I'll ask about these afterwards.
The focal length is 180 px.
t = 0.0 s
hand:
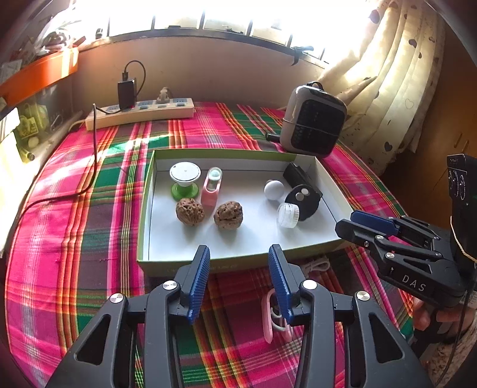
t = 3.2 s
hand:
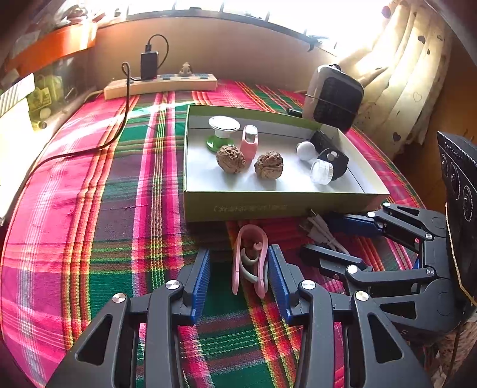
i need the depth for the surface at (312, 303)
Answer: roughly 0.064 m
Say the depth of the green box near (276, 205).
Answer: roughly 0.142 m
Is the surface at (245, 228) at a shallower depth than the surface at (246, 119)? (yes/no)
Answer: yes
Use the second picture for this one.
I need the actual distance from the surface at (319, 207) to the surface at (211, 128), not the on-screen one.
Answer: roughly 0.168 m
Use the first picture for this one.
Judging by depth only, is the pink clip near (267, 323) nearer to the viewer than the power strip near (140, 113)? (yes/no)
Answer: yes
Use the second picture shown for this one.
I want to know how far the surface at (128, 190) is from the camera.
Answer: roughly 0.147 m
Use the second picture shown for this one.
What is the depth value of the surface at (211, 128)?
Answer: roughly 0.230 m
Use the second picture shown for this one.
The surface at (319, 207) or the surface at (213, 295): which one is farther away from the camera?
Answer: the surface at (319, 207)
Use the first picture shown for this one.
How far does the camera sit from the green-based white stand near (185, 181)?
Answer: roughly 0.183 m
